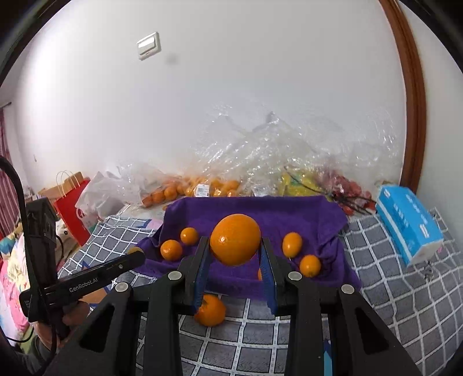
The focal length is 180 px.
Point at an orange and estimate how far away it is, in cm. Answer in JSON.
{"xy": [235, 238], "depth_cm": 10.7}
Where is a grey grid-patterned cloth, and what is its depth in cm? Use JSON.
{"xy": [249, 344], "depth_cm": 16.0}
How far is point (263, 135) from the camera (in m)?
0.43
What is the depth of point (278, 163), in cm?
40.6
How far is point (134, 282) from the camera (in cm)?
26.2
